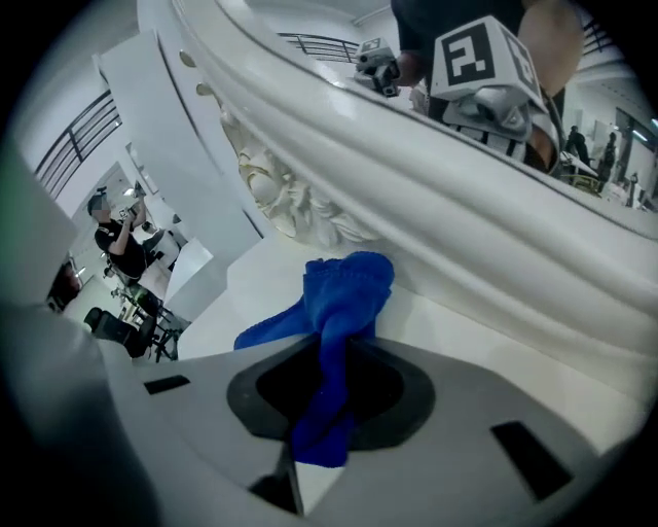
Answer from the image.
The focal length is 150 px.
> How far is it from the blue cloth at pixel (344,292) over to the spot at pixel (358,241)?
A) 0.03 m
B) 0.14 m
C) 0.08 m
D) 0.05 m
D
> How far is it from the spot at pixel (321,255) over to the spot at pixel (349,207)?
A) 0.55 m
B) 0.26 m
C) 0.12 m
C
> How far is it from the spot at pixel (191,227) over to the spot at pixel (426,233)?
A) 0.81 m
B) 0.55 m
A
> How far is it from the spot at pixel (375,187) over to the spot at pixel (321,328)?
A) 0.06 m
B) 0.09 m
B
> Please identify which of the spot at pixel (426,233) and the spot at pixel (321,328) is nearest the camera.
A) the spot at pixel (426,233)
B) the spot at pixel (321,328)
A
> I'm trying to figure out if the spot at pixel (321,255) or the blue cloth at pixel (344,292) is closer to the camera. Which?
A) the spot at pixel (321,255)
B) the blue cloth at pixel (344,292)
B
